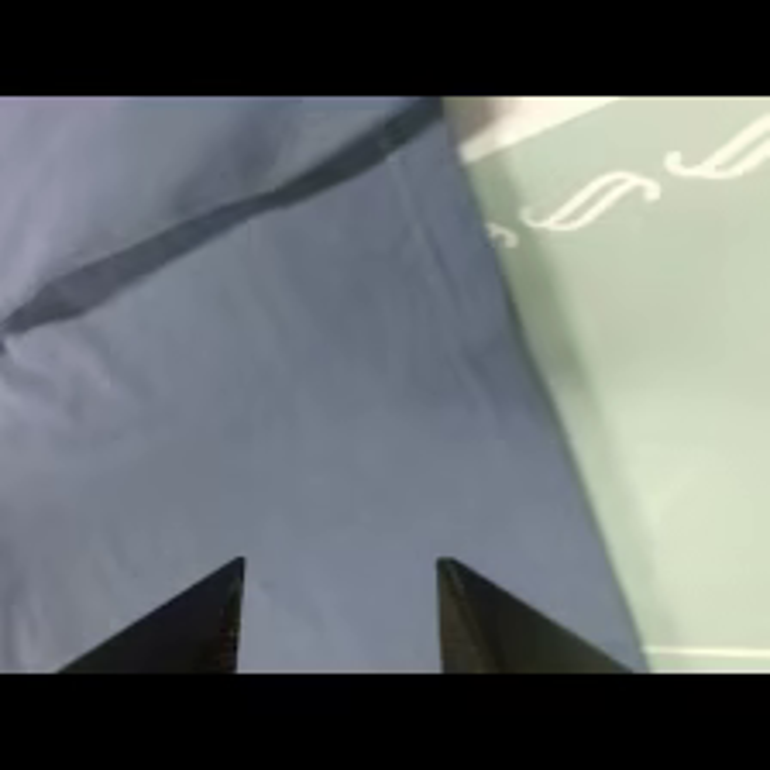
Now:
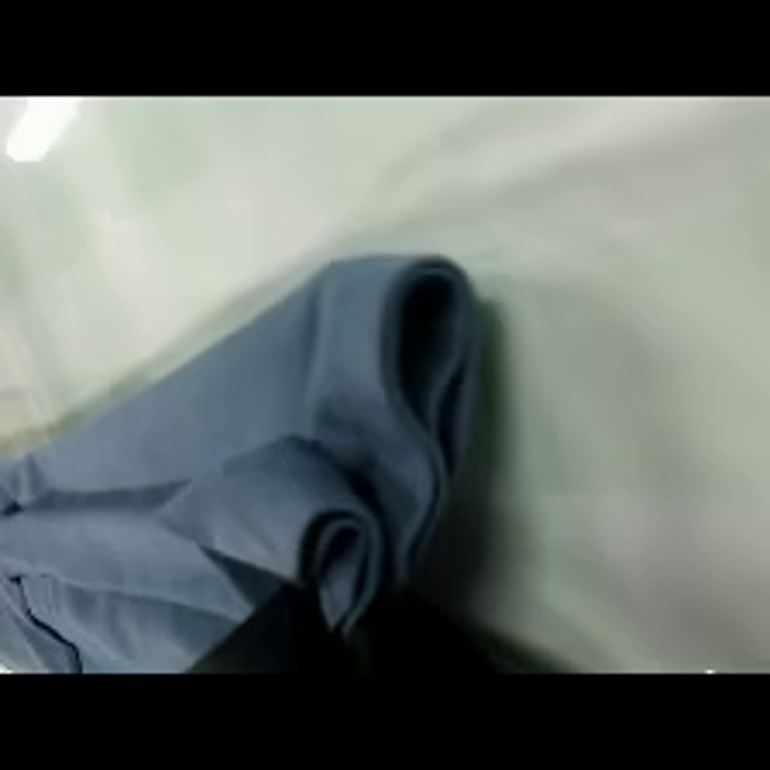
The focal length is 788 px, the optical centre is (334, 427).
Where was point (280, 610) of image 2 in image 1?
on the gripper
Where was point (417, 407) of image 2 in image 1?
out of view
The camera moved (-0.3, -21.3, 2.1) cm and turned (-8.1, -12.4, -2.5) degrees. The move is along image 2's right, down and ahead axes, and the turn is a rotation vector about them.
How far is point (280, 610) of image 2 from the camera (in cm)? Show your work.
Match in image 1: it moves with the camera, so can't triangulate
Estimated depth ≈ 15.6 cm
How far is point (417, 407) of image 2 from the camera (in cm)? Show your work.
Match in image 1: out of view, so can't triangulate
Estimated depth ≈ 18.1 cm
